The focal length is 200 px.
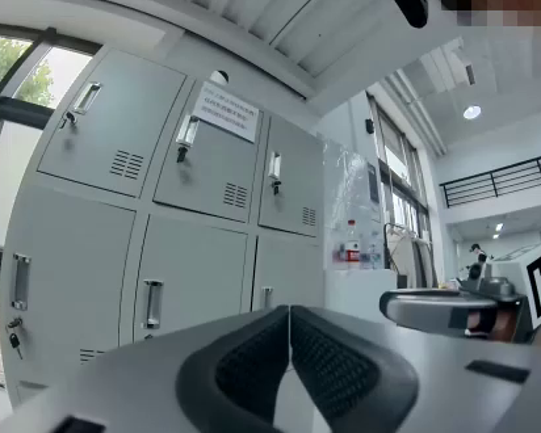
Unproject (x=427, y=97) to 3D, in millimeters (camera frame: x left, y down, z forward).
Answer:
(-3632, -2778, 3371)

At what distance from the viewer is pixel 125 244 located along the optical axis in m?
0.39

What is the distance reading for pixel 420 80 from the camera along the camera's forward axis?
121.51 inches

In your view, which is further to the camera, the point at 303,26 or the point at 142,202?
the point at 303,26

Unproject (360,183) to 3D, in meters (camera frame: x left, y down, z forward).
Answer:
(-0.502, -0.186, 1.030)

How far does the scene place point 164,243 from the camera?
437mm

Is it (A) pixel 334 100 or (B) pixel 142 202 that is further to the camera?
(A) pixel 334 100

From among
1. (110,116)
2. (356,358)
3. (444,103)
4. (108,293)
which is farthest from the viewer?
(444,103)

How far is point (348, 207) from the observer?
0.91 metres

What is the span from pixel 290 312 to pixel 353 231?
2.684 feet

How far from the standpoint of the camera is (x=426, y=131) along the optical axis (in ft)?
13.87

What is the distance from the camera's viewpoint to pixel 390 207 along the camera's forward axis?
8.931ft

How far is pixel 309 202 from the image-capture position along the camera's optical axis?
2.366 feet

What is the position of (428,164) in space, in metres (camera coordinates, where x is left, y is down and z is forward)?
(-4.327, -1.407, 4.383)

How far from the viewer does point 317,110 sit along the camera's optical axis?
1.64 metres

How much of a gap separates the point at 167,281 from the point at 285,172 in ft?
1.62

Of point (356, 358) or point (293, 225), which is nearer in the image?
point (356, 358)

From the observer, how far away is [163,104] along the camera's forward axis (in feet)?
1.57

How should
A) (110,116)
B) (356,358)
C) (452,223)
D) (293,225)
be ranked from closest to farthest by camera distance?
(356,358)
(110,116)
(293,225)
(452,223)

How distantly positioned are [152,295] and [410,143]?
6.30 metres

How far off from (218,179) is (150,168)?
7.06 inches

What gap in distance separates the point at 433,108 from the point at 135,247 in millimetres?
5974

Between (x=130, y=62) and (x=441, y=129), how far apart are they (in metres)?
6.54
